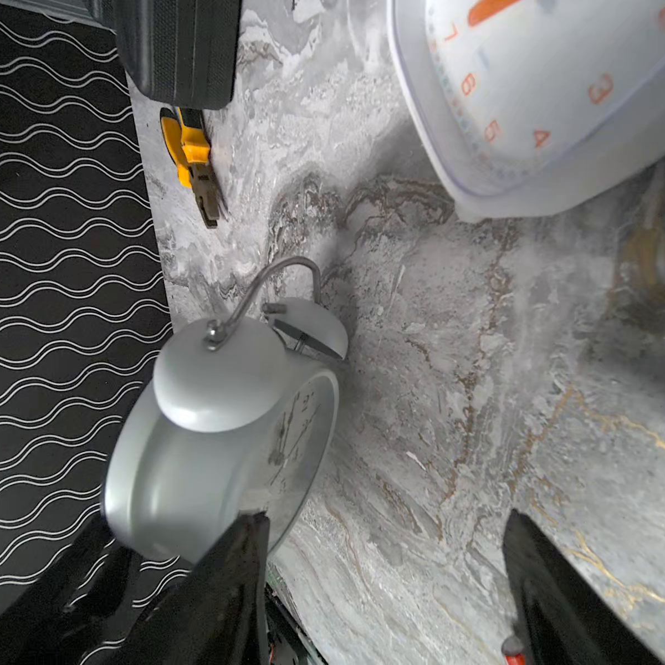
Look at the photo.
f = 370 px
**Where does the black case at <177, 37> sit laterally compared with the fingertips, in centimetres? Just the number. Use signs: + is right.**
-14

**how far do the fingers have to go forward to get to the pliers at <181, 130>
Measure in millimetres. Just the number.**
335

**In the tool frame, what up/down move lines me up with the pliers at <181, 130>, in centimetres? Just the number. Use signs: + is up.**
8

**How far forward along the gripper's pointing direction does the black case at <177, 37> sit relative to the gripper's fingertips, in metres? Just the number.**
0.24

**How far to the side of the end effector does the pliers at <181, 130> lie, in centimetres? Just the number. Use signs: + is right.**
-20

